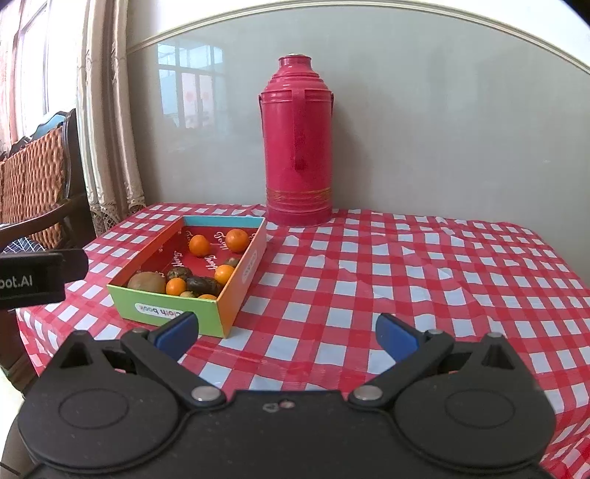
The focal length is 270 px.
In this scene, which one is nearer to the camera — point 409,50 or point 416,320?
point 416,320

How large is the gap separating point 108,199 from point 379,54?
831mm

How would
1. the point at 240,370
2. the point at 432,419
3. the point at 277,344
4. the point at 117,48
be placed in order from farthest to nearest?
the point at 117,48 > the point at 277,344 > the point at 240,370 > the point at 432,419

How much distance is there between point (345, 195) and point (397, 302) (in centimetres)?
37.9

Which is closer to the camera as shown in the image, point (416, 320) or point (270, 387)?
point (270, 387)

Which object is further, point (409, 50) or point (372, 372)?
point (409, 50)

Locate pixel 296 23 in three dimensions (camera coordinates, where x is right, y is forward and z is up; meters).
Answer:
(0.021, 0.491, 0.544)

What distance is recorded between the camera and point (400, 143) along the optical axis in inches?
22.38

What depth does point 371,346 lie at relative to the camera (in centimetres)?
28.0

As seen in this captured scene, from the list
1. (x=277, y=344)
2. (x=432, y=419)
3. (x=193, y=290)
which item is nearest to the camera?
(x=432, y=419)

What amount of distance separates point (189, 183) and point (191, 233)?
1.056 ft

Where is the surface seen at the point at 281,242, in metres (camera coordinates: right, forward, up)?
(-0.012, 0.510, 0.015)

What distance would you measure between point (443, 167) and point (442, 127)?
0.10 metres

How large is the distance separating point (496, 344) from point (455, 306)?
0.30 meters

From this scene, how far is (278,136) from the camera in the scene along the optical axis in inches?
19.47

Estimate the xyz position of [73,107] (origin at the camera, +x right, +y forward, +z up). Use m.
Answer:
(-0.798, 0.678, 0.533)

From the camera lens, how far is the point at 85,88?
541 mm

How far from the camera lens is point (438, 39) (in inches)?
16.55

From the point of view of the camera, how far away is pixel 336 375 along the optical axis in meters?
0.25

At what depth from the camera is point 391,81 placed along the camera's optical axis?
508mm

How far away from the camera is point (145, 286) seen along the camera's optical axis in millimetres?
322

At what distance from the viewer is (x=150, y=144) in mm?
735

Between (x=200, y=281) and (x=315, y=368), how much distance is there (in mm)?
184
